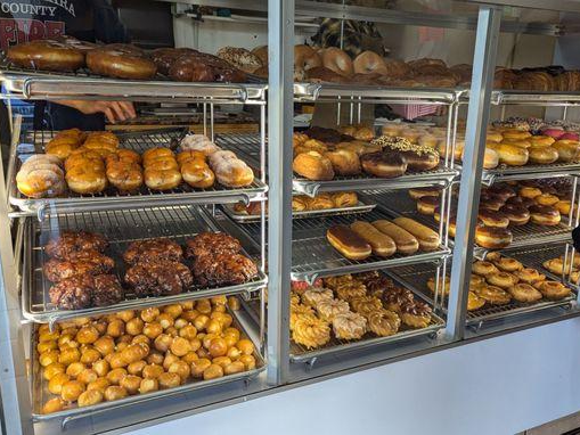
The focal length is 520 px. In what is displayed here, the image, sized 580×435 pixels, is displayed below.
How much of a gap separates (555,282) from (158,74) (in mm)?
2249

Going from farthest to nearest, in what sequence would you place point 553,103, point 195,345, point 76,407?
point 553,103 → point 195,345 → point 76,407

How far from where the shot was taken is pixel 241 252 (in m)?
2.18

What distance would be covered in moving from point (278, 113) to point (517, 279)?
1793 millimetres

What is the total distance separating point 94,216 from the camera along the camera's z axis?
2.42 m

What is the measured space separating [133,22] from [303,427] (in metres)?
2.24

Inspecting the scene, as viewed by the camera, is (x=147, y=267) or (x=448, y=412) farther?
(x=448, y=412)

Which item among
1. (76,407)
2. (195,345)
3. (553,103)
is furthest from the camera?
(553,103)

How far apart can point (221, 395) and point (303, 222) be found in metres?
1.01

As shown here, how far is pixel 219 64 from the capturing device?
6.38 feet

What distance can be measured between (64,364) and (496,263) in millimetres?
2235

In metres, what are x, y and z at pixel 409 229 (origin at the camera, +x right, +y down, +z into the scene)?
(0.58, 0.06, 2.48)

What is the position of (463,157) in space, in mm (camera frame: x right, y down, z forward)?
(740, -256, 2189)

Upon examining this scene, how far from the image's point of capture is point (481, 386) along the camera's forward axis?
2.37 m

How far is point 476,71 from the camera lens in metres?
2.06

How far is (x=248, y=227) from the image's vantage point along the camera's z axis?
2457mm

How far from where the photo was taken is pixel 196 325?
85.0 inches

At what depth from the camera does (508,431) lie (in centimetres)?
250

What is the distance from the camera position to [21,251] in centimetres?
191

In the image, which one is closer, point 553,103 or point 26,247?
point 26,247

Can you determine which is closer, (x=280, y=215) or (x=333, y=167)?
(x=280, y=215)

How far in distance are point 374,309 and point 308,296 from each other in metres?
0.32

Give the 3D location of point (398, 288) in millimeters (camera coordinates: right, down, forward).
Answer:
(537, 353, 2547)
